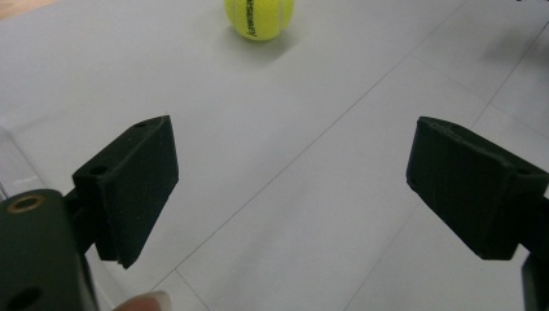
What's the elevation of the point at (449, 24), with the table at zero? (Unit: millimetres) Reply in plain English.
It's 0 millimetres up.
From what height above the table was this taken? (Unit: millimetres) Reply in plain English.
It's 188 millimetres up.
